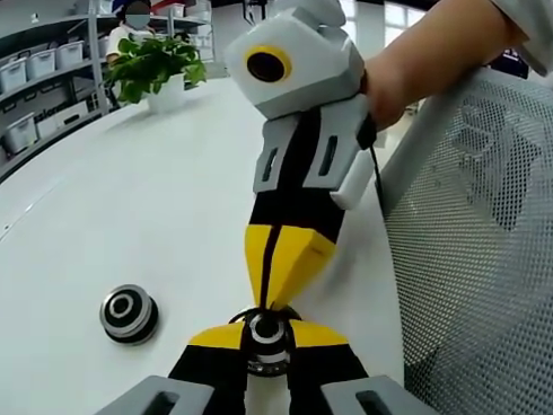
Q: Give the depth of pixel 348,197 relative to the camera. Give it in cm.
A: Around 11.5 cm.
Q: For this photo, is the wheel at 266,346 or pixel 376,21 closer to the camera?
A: Closer: the wheel at 266,346
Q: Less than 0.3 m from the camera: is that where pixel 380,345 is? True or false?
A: True.
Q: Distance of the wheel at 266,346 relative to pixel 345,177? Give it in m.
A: My estimate is 0.097 m.
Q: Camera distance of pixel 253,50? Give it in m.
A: Its depth is about 0.111 m.
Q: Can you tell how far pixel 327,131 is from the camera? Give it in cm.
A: Around 13.1 cm.
